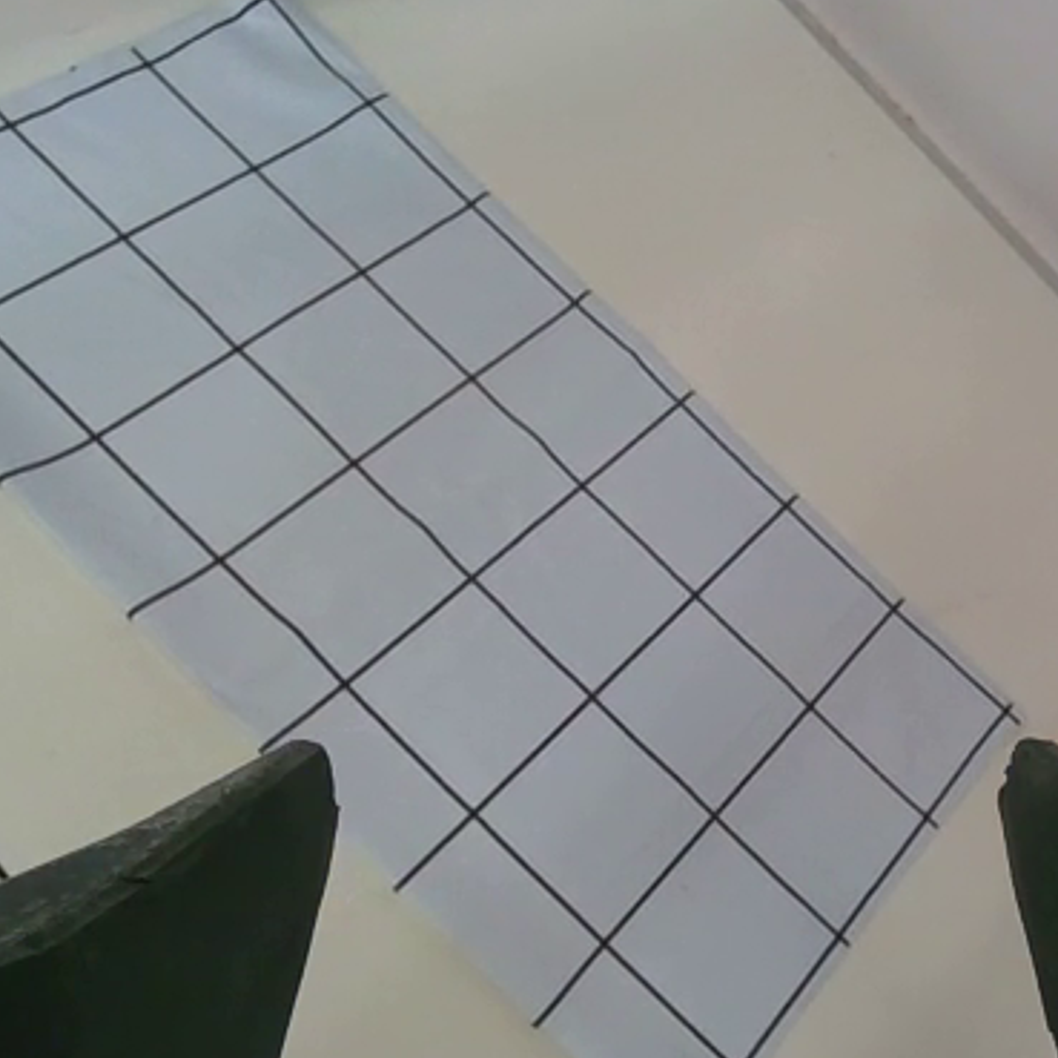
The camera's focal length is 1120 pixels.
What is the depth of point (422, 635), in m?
0.530
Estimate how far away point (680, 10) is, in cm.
75.8
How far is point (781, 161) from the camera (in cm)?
73.3
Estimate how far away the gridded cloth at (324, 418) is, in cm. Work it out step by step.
Real size: about 60.1 cm
Edge pixels: (6, 100), (849, 944)
Size in the image = sqrt((849 - 6)^2 + (944 - 100)^2) = 1193 px
Distance = focal length * real size / size in the image = 1120 * 60.1 / 1193 = 56.4 cm
